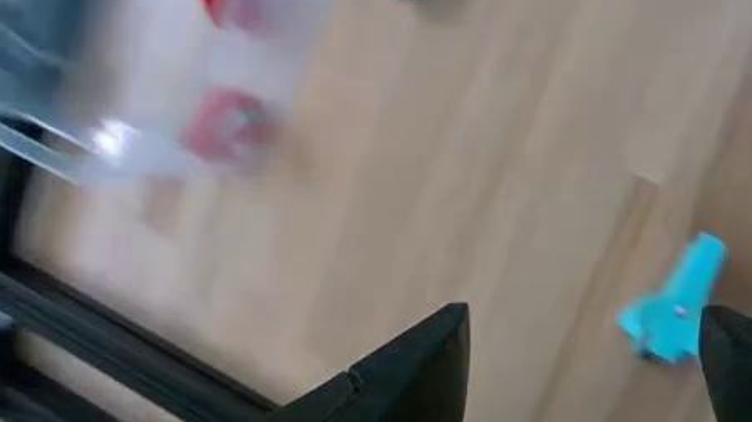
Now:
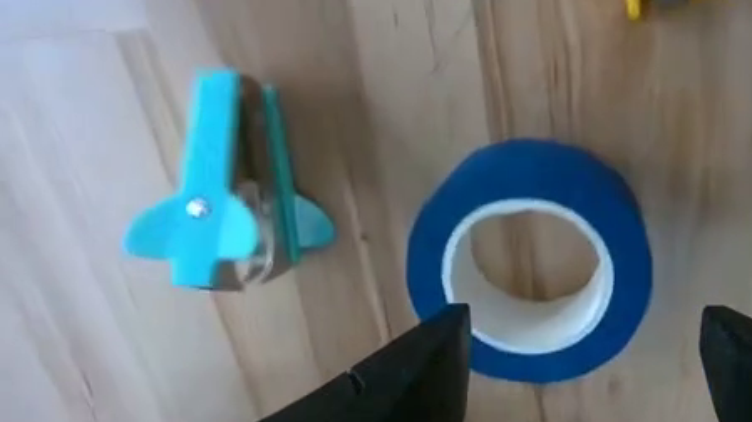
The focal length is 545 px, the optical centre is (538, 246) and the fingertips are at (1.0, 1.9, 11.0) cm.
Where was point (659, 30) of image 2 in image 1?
out of view
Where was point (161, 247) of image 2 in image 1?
[649, 325]
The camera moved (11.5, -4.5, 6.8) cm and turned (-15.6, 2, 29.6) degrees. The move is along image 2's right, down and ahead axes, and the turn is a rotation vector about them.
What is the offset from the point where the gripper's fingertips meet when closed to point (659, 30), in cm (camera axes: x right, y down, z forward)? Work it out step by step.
Same point in image 1: out of view, so can't triangulate
Estimated depth ≈ 13.5 cm
Right of the camera = (x - centre x) × depth / focal length = (659 - 538) × 13.5 / 545 = 3.0 cm
Down from the camera = (y - centre y) × depth / focal length = (30 - 246) × 13.5 / 545 = -5.4 cm
Offset = (right, down, depth) - fingertips = (3.0, -5.4, 13.5) - (1.0, 1.9, 11.0) = (2.0, -7.3, 2.5) cm
Between the fingers? no
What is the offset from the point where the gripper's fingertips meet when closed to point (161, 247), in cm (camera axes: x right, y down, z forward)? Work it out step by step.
Same point in image 1: (649, 325)
Lens distortion: small
With the camera's turn undone = (649, 325) rotated by (15.6, -2, -29.6) degrees = (618, 121)
Shift in x = 618 - 161 = 457 px
Pixels from centre = 618 - 538 = 80 px
Depth = (focal length × move right - pixels from centre × move ahead) / shift = (545 × 11.5 - 80 × 6.8) / 457 = (6267.5 - 544) / 457 = 5723.5 / 457 = 12.5 cm
Right of the camera ≈ -8.8 cm
Down from the camera ≈ 0.0 cm
Offset = (right, down, depth) - fingertips = (-8.8, 0.0, 12.5) - (1.0, 1.9, 11.0) = (-9.8, -1.9, 1.5) cm
Between the fingers? no
